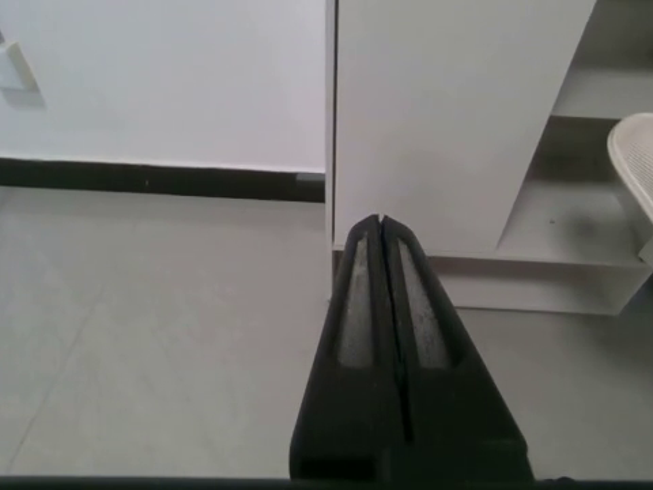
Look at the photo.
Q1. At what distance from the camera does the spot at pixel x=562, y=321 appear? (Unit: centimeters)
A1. 73.7 cm

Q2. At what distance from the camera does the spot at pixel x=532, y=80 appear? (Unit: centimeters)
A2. 45.3 cm

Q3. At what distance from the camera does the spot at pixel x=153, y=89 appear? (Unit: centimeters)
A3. 77.2 cm

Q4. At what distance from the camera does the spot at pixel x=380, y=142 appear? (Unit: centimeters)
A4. 51.5 cm

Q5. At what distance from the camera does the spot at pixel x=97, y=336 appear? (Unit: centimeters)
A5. 71.2 cm

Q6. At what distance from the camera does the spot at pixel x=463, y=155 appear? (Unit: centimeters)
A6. 52.4 cm

